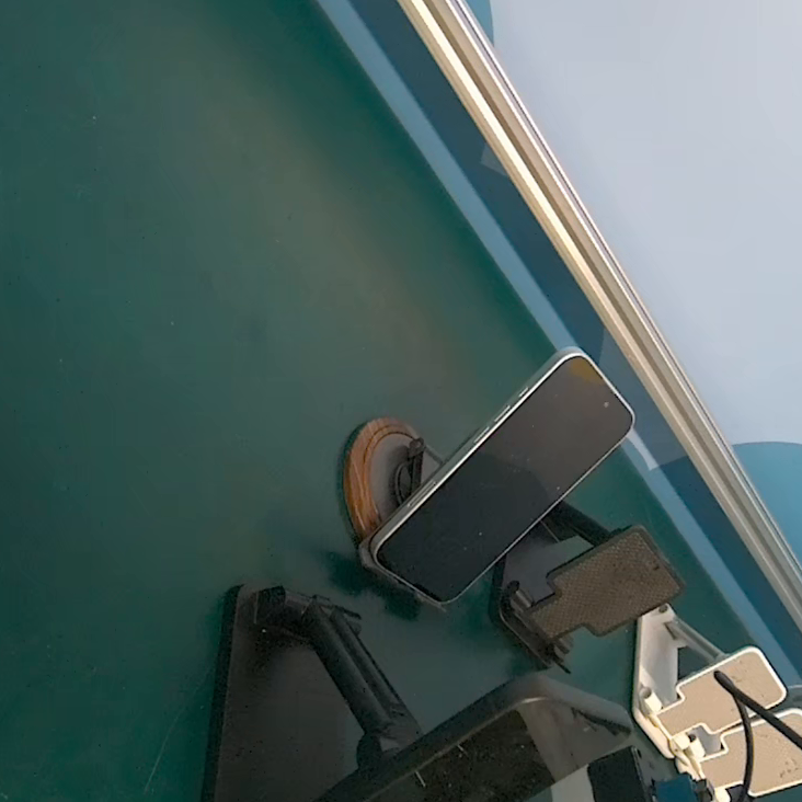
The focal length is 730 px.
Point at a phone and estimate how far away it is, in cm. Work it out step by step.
Pixel: (563, 425)
Endpoints: (398, 582), (608, 381)
Apparent size = sqrt((608 - 398)^2 + (582 - 381)^2) = 291 px
True size: about 14.4 cm
Depth = focal length * true size / apparent size = 730 * 14.4 / 291 = 36.1 cm
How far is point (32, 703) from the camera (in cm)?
24.5
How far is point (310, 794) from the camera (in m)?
0.313
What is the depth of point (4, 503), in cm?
25.7
